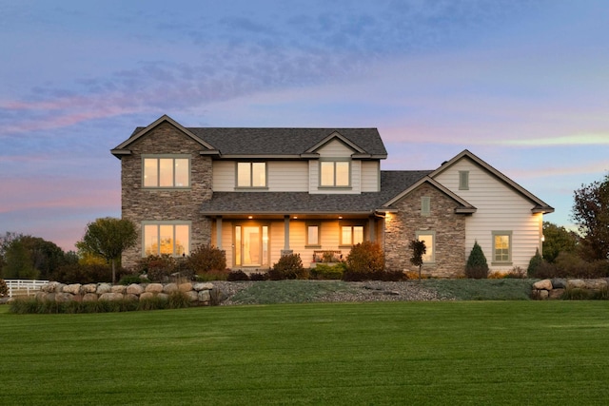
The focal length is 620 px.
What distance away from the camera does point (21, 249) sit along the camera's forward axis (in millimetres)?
38438

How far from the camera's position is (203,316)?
609 inches

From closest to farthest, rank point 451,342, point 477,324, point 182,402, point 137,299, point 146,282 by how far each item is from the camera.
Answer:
point 182,402
point 451,342
point 477,324
point 137,299
point 146,282

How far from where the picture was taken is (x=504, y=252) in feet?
101

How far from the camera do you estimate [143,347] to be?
10.9 metres

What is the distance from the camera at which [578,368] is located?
890 centimetres

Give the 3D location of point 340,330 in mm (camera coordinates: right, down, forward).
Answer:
(719, 2568, 12438)

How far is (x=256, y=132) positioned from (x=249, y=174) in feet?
11.1

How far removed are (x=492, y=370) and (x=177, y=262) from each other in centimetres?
2260

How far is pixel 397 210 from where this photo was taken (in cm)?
2936

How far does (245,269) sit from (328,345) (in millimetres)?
21056

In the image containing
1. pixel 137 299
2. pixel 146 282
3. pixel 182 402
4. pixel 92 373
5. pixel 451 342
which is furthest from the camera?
pixel 146 282

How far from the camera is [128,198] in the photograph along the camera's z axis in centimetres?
3061

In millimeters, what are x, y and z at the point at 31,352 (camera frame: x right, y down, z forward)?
(-4750, 2603, 10758)

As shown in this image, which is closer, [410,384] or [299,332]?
[410,384]

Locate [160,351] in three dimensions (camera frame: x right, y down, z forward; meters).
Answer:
(-2.45, 2.52, 10.50)

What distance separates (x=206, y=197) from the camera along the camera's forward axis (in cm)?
3088

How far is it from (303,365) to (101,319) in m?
8.12

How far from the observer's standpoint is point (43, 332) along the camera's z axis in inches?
520

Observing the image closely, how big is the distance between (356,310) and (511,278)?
42.2 ft

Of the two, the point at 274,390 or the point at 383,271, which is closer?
the point at 274,390

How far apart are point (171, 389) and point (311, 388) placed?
5.91 feet

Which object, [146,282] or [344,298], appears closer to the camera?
[344,298]
